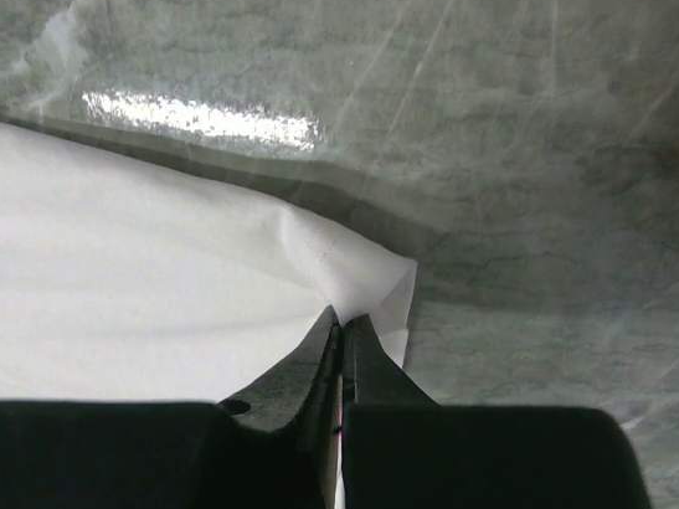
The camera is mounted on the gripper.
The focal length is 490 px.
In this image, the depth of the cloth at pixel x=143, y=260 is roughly 17.3 cm.
